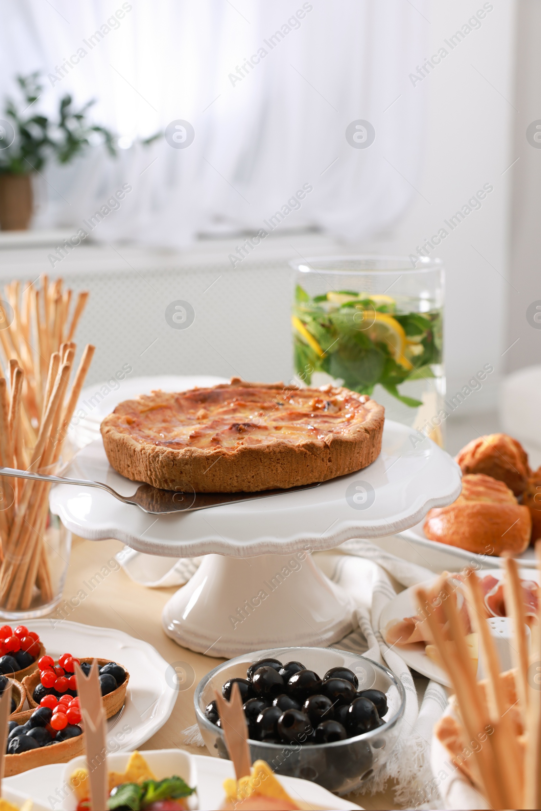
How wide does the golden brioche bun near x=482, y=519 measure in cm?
9.3
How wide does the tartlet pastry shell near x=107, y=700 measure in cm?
7.1
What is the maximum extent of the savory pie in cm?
23.2
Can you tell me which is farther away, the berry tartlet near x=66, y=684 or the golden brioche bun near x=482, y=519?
golden brioche bun
